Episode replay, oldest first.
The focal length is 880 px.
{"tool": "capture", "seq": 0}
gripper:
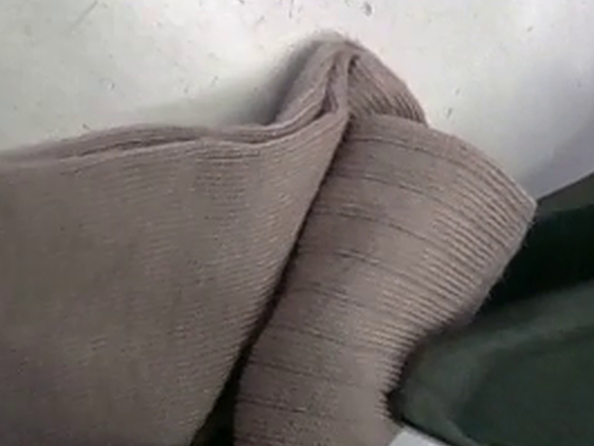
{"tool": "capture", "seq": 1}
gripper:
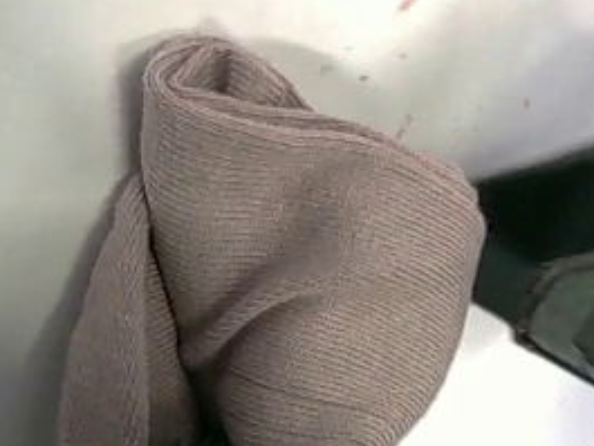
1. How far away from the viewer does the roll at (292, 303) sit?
around 12.6cm
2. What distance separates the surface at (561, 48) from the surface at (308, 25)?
around 11.8cm
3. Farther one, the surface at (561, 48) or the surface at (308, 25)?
the surface at (561, 48)
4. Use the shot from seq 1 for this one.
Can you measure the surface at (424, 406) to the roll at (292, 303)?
around 2.8cm
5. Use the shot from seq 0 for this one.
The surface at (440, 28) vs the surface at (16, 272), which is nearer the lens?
the surface at (16, 272)
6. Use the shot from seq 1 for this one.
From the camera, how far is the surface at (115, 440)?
around 13.1cm
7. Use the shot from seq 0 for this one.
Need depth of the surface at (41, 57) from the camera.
around 10.9cm
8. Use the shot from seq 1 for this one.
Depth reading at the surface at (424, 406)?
around 13.4cm
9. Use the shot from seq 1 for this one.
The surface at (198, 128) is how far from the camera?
around 12.8cm
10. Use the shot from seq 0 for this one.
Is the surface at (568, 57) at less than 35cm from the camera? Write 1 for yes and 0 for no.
1
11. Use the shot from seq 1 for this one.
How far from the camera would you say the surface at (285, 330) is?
around 12.6cm
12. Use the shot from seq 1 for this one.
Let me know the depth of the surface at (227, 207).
around 12.9cm
